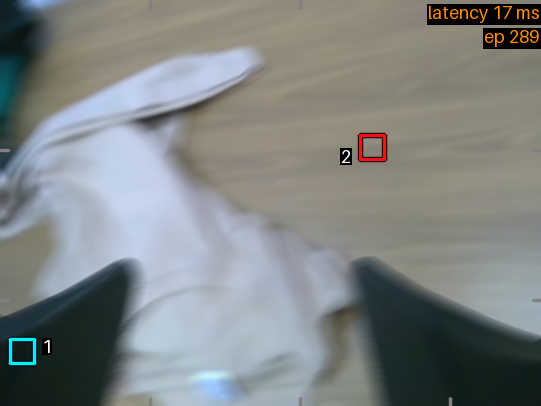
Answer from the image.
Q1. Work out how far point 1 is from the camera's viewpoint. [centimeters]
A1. 7.8cm

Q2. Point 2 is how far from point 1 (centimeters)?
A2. 32.4cm

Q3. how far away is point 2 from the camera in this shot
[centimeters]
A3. 36.1cm

